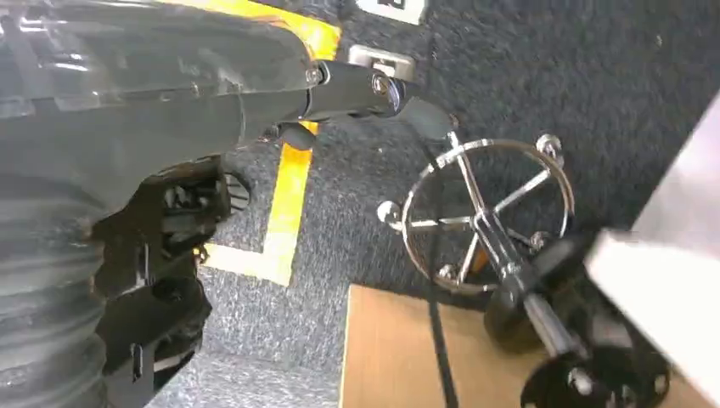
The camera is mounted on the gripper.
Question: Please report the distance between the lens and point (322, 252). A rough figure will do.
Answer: about 80 cm

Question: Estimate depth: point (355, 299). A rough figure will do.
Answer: about 79 cm

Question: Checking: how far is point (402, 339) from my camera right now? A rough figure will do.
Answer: about 72 cm

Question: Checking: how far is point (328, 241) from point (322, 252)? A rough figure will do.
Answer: about 3 cm

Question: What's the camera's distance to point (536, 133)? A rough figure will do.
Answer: about 71 cm

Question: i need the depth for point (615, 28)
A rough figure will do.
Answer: about 64 cm

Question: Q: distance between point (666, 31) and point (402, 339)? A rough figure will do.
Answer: about 74 cm

